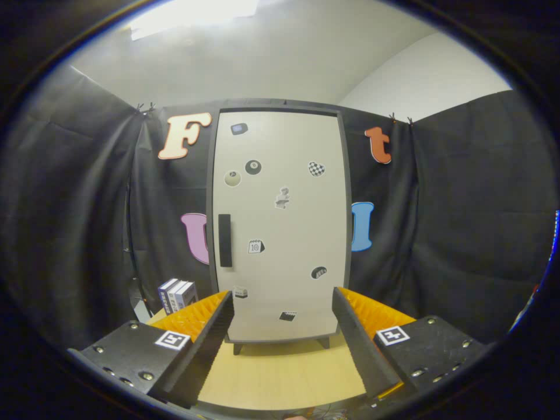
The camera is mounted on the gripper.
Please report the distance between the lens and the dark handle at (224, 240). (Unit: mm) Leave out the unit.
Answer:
380
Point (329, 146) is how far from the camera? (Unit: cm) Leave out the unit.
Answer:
43
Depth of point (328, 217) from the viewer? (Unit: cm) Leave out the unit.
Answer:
42
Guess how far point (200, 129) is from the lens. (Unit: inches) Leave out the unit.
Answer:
32
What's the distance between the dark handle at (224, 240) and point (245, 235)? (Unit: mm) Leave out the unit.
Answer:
46
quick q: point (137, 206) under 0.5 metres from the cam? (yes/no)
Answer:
no
